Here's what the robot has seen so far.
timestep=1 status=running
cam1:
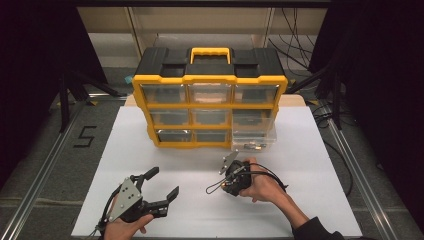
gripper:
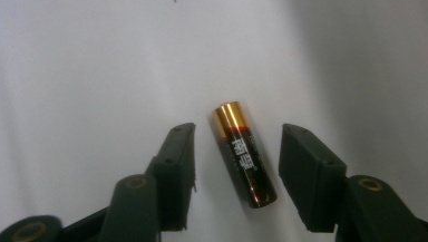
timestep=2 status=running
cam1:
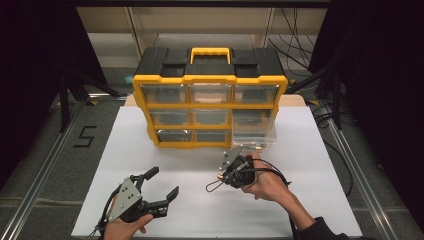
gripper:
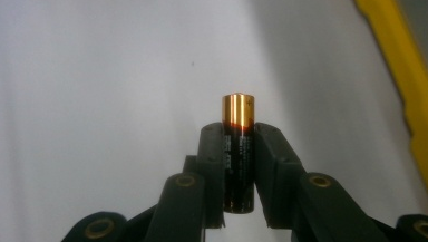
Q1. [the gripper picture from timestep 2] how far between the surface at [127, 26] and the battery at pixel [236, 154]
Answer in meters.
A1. 0.147

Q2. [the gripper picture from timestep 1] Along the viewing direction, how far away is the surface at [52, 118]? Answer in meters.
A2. 0.121

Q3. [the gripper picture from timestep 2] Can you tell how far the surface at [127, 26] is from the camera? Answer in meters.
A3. 0.186

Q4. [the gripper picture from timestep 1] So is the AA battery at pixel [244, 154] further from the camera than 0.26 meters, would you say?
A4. no

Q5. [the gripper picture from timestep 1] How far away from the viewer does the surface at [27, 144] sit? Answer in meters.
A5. 0.119

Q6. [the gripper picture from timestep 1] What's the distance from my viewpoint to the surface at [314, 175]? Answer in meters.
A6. 0.069

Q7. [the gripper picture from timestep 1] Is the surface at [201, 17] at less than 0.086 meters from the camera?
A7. no

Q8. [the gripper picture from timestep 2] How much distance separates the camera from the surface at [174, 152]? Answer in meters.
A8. 0.167

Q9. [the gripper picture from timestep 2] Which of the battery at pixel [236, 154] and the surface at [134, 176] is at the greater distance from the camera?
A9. surface at [134, 176]

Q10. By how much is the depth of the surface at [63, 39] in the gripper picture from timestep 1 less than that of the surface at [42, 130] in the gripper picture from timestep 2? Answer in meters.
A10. 0.036

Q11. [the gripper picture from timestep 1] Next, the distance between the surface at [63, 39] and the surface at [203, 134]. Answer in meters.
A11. 0.088

